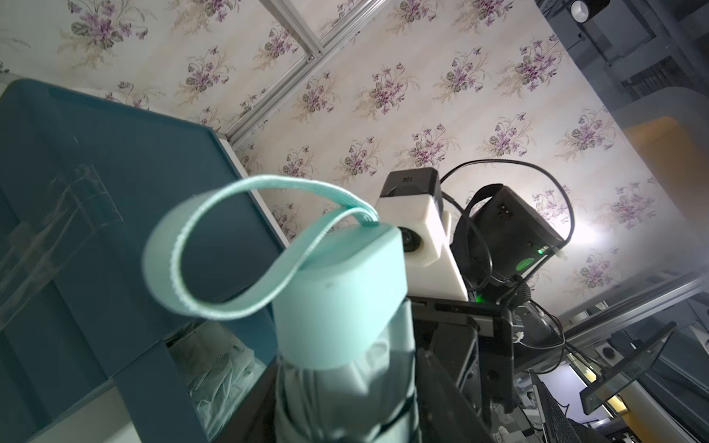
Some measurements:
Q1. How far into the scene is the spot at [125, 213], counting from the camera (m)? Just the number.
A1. 0.208

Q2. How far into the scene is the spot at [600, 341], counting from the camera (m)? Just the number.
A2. 0.696

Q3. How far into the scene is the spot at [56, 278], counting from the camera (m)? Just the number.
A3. 0.203

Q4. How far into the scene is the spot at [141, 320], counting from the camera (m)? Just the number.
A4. 0.188

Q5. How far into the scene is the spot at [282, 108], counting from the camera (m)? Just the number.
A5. 0.897

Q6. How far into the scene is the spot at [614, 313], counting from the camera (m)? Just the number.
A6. 0.687

